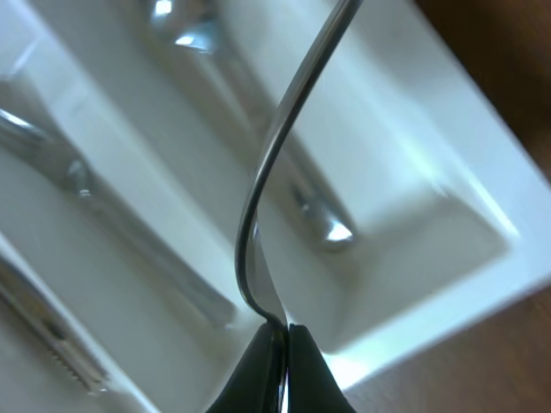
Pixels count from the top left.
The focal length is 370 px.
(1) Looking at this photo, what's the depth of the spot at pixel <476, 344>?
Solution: Approx. 20.4 cm.
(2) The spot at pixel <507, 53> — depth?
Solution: Approx. 16.7 cm.
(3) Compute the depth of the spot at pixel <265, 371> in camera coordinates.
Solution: Approx. 6.7 cm.
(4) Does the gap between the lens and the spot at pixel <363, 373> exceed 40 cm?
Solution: No.
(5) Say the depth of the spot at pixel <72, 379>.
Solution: Approx. 27.1 cm.
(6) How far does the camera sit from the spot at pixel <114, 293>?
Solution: Approx. 22.8 cm.
